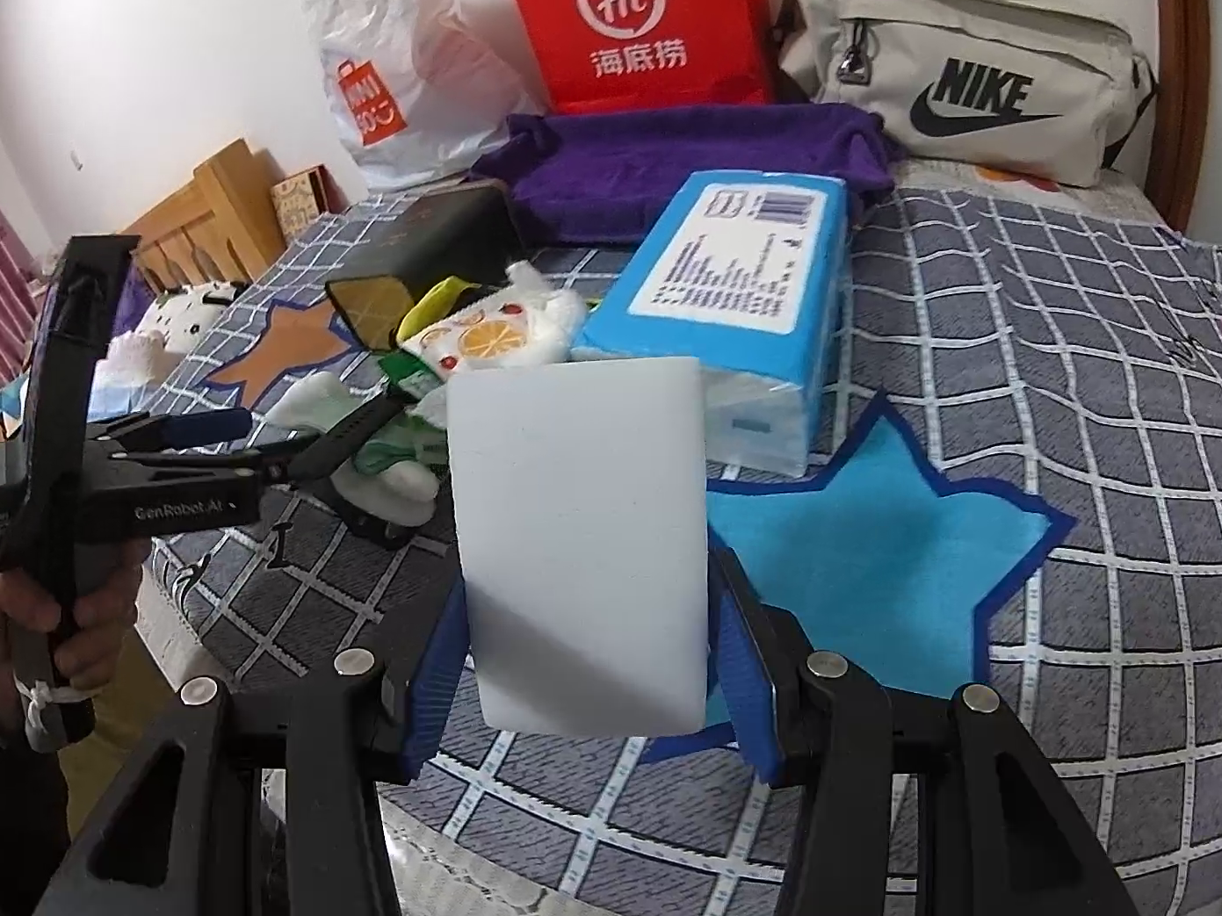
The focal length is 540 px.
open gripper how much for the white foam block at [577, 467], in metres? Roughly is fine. Roughly 0.05 metres
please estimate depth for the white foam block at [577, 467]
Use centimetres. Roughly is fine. Roughly 10 centimetres
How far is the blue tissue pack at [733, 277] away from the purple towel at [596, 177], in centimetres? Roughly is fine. Roughly 29 centimetres
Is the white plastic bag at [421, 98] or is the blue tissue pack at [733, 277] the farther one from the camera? The white plastic bag
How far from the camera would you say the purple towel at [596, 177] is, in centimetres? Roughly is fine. Roughly 45 centimetres
